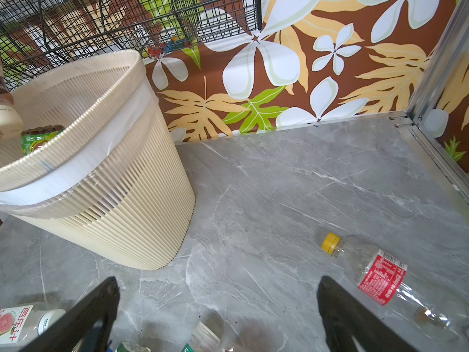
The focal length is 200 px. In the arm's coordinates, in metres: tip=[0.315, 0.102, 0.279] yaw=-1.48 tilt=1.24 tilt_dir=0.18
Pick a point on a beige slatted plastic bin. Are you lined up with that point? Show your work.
Beige slatted plastic bin: at (102, 187)
Where the gripper would land, going straight down: (265, 348)
Error right in the picture: about -0.140 m
Error up in the picture: about 0.112 m
Picture right, in the arm's axes = (cos(yaw), sin(yaw)) = (cos(-1.48), sin(-1.48)) = (0.091, -0.996)
Picture up, in the arm's axes = (-sin(yaw), cos(yaw)) = (0.996, 0.091)
Move = error right * picture right + error up * picture up = -0.140 * (0.091, -0.996) + 0.112 * (0.996, 0.091) = (0.099, 0.150) m
New position = tip + move = (0.315, 0.102) + (0.099, 0.150) = (0.414, 0.252) m
Length of the move = sqrt(0.099^2 + 0.150^2) = 0.180 m
Lined up (within 0.02 m)? 0.180 >= 0.02, so no
